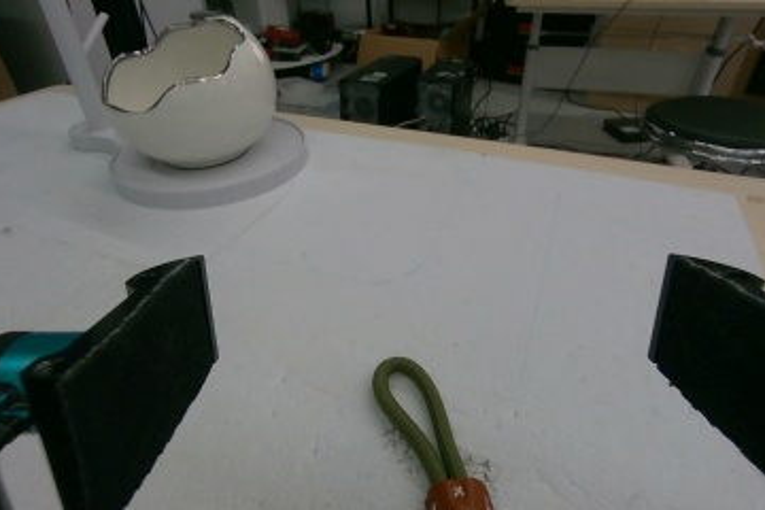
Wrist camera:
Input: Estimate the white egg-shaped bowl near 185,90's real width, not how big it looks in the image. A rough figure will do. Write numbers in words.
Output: One hundred twenty-five millimetres.
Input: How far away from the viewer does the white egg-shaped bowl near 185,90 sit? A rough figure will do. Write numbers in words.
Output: Three hundred seventeen millimetres.
